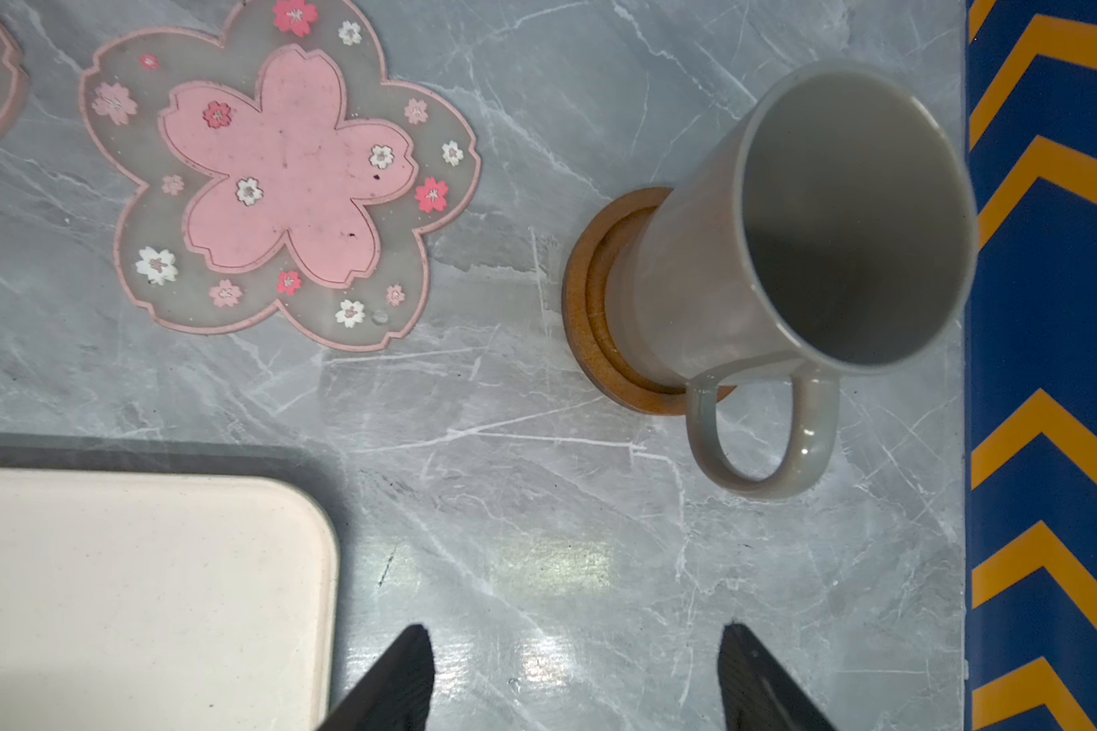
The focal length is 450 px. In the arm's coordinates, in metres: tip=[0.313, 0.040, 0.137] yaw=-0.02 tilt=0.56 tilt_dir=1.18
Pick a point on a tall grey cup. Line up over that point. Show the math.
Tall grey cup: at (817, 229)
Where the gripper would land: (512, 514)
Gap right in the picture ≈ 0.114 m
Gap up in the picture ≈ 0.112 m
Picture right, in the arm's axes = (cos(yaw), sin(yaw)) = (cos(-0.02), sin(-0.02)) = (1.000, -0.020)
Picture up, in the arm's axes = (-sin(yaw), cos(yaw)) = (0.020, 1.000)
Move = gap right * picture right + gap up * picture up = 0.114 * (1.000, -0.020) + 0.112 * (0.020, 1.000) = (0.116, 0.110) m
Goal = tip + move = (0.313, 0.040) + (0.116, 0.110) = (0.429, 0.150) m
Distance to move = sqrt(0.116^2 + 0.110^2) = 0.160 m
Lined up before the move (within 0.02 m)? 0.160 >= 0.02, so no
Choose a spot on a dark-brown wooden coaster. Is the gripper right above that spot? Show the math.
Dark-brown wooden coaster: at (594, 298)
Where the gripper would land: (512, 514)
Gap right in the picture ≈ 0.039 m
Gap up in the picture ≈ 0.098 m
Picture right, in the arm's axes = (cos(yaw), sin(yaw)) = (cos(-0.02), sin(-0.02)) = (1.000, -0.020)
Picture up, in the arm's axes = (-sin(yaw), cos(yaw)) = (0.020, 1.000)
Move = gap right * picture right + gap up * picture up = 0.039 * (1.000, -0.020) + 0.098 * (0.020, 1.000) = (0.041, 0.097) m
Goal = tip + move = (0.313, 0.040) + (0.041, 0.097) = (0.354, 0.137) m
Distance to move = sqrt(0.041^2 + 0.097^2) = 0.105 m
Lined up (within 0.02 m)? 0.105 >= 0.02, so no
